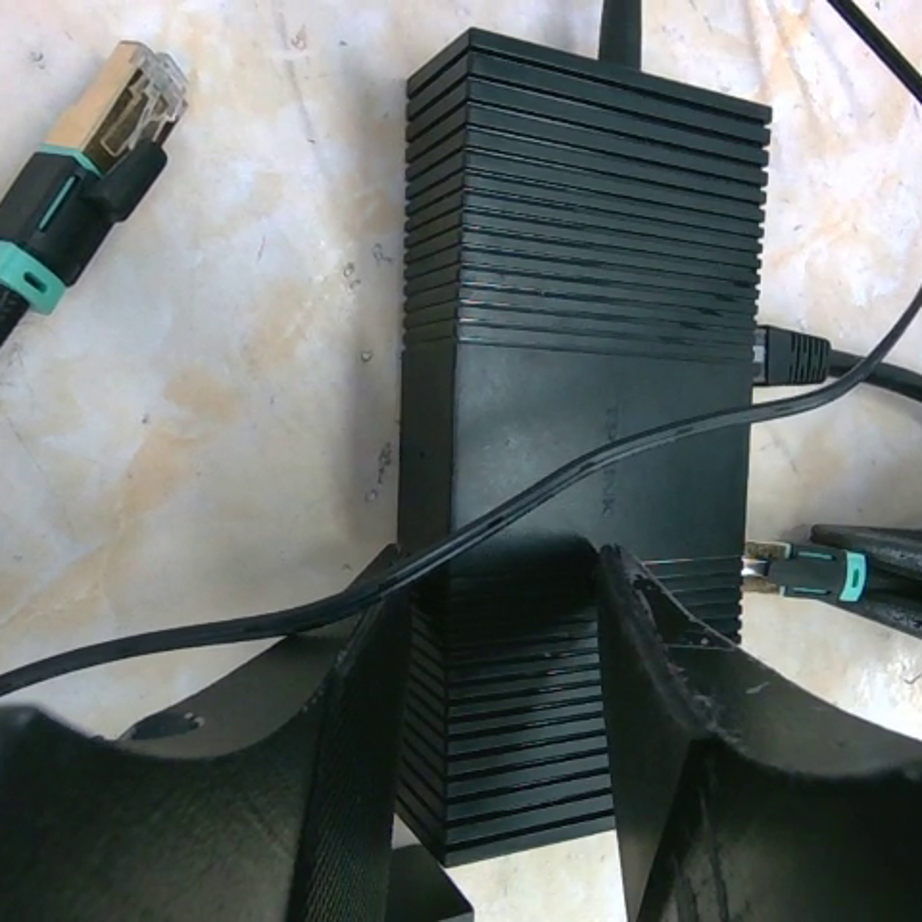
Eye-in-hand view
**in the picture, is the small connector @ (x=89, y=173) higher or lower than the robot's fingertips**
higher

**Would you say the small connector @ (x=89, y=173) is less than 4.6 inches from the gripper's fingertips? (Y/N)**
Y

